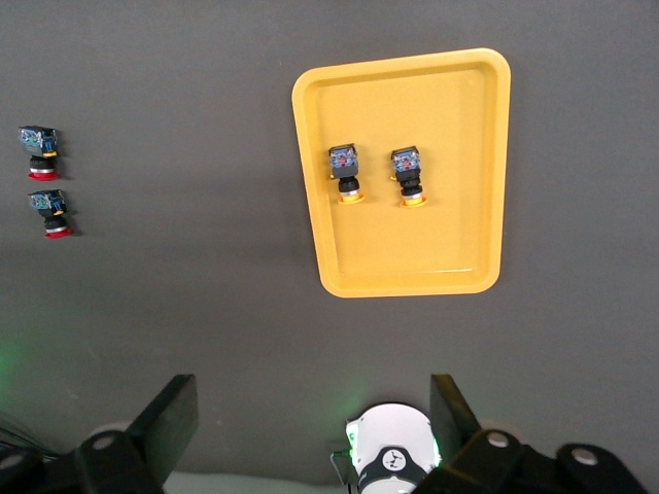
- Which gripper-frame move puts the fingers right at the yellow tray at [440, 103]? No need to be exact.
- Right 152 millimeters, up 204 millimeters and forward 369 millimeters.
